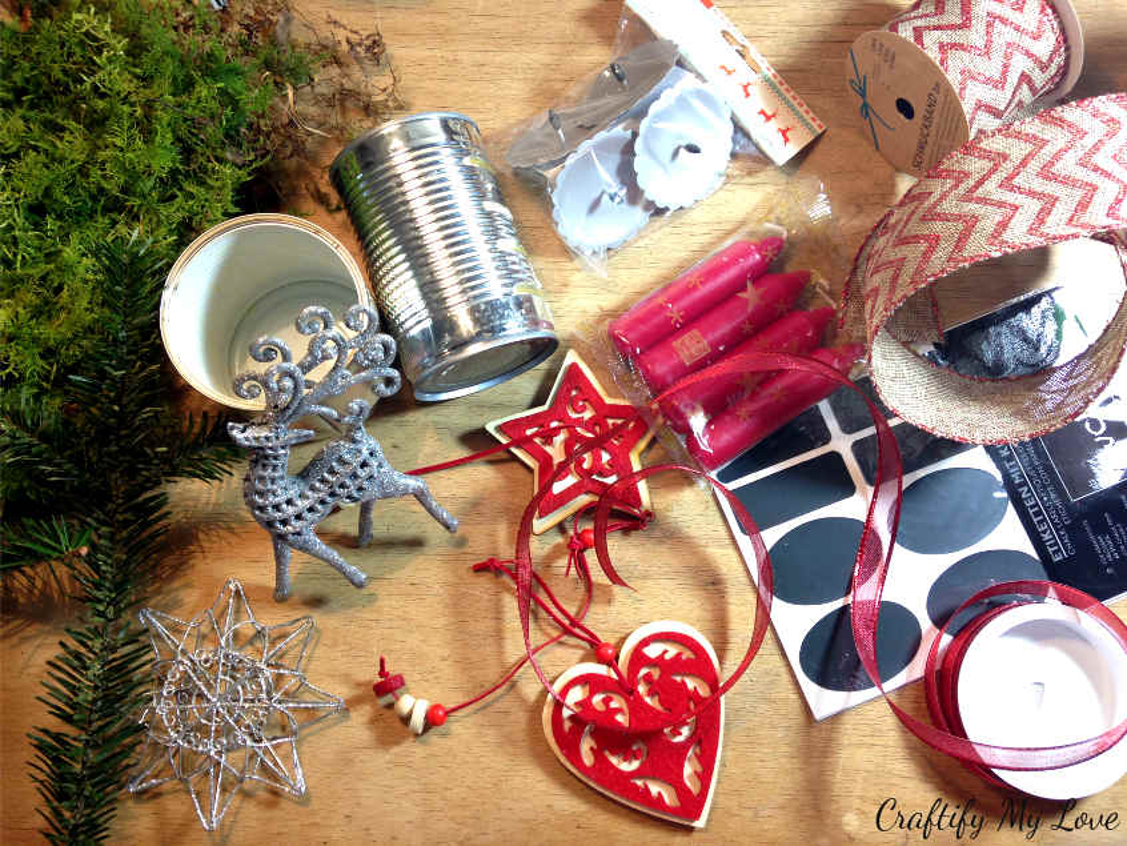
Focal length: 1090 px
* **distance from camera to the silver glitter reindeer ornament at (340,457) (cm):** 43.5
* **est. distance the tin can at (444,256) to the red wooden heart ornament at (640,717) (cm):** 21.5
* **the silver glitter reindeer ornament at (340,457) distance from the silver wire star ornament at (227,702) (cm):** 11.4
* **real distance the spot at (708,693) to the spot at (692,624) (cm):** 3.1
